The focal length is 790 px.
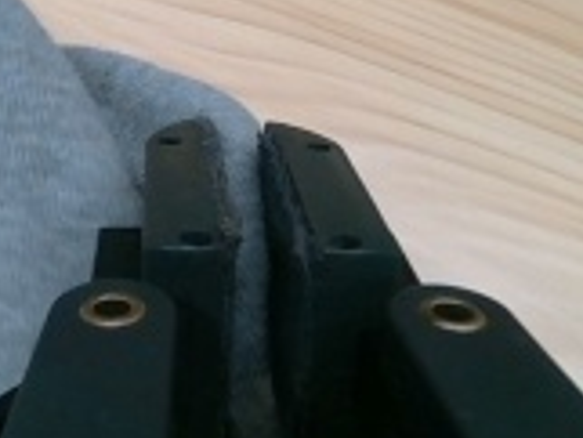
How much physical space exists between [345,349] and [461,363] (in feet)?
0.05

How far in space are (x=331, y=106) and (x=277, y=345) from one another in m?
0.09

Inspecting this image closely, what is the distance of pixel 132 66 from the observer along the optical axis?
0.511ft

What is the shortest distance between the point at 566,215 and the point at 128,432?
0.14 metres

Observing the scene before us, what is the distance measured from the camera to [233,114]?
14.4 cm

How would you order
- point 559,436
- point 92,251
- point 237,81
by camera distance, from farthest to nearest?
point 237,81
point 92,251
point 559,436

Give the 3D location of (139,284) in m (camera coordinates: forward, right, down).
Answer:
(0.076, -0.015, 0.006)

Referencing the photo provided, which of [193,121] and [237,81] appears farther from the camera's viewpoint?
[237,81]

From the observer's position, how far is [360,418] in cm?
8.5

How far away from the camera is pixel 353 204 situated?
3.57 inches

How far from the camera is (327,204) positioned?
0.296 feet

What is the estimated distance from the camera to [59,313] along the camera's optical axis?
71 millimetres

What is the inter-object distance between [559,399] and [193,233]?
3.7 centimetres

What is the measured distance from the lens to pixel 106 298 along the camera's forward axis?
0.240 ft

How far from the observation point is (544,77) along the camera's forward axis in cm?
18.8

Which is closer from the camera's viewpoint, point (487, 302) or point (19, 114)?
point (487, 302)

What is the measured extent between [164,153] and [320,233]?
0.03 metres

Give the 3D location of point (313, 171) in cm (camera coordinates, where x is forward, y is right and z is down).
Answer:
(9.9, 0.2, -0.6)

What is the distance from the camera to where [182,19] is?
0.17m

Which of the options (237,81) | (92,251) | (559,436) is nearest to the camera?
(559,436)

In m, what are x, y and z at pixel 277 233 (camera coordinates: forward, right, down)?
(0.100, -0.002, 0.002)

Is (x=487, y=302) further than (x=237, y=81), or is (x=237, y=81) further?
(x=237, y=81)

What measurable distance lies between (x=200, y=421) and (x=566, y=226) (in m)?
0.12
